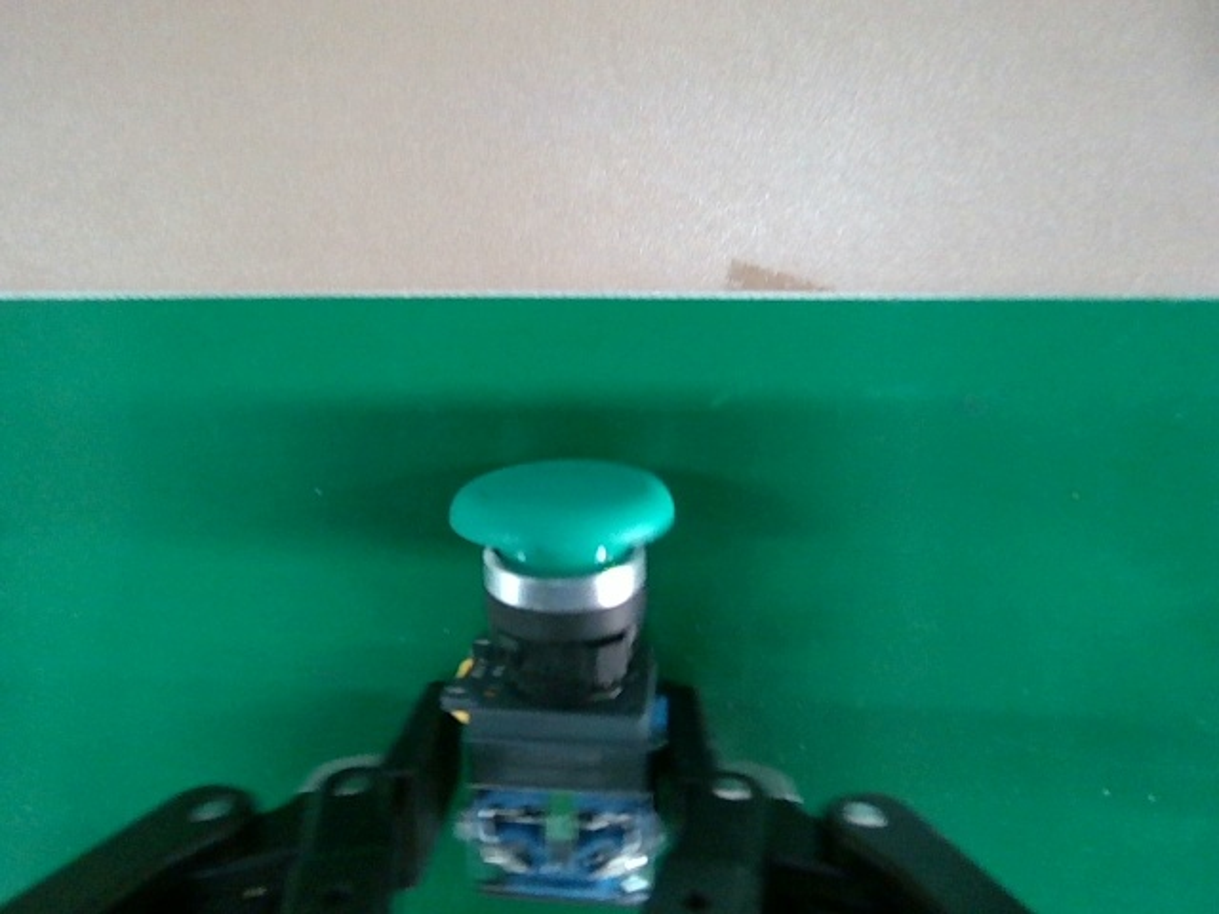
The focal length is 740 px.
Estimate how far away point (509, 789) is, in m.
0.13
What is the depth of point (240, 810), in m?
0.11
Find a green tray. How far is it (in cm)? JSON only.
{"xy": [938, 562], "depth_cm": 14.1}
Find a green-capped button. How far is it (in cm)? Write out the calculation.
Pixel: (560, 518)
Endpoints: (450, 518), (673, 518)
Size in pixels = 673 - 450 = 223 px
True size ≈ 3.9 cm
Distance = focal length * true size / size in pixels = 740 * 3.9 / 223 = 12.9 cm
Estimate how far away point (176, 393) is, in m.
0.14
